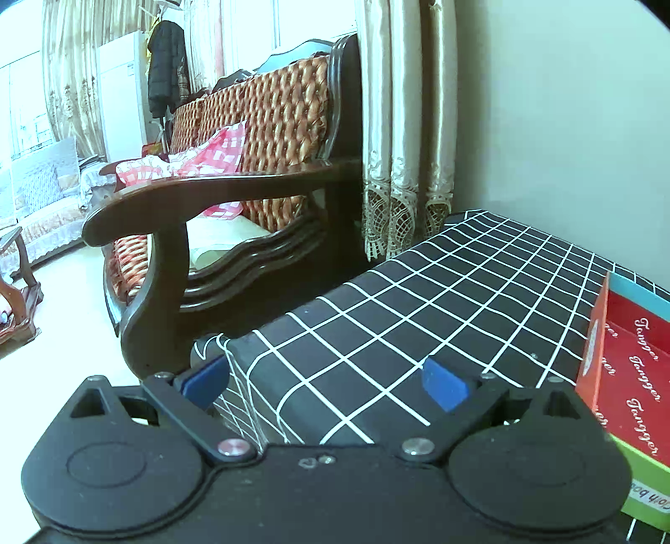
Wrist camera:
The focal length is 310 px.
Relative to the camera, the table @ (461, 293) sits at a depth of 322mm.
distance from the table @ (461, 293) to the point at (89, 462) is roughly 341mm
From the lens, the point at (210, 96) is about 1142mm away.
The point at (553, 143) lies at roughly 415mm from the camera.
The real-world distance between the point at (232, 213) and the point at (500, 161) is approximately 718mm.
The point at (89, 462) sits 43mm from the camera.
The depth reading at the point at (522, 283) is 331mm.
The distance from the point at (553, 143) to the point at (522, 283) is 317mm.
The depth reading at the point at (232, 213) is 875mm.
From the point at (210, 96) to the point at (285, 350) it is 1354mm.
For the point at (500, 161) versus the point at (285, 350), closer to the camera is the point at (285, 350).
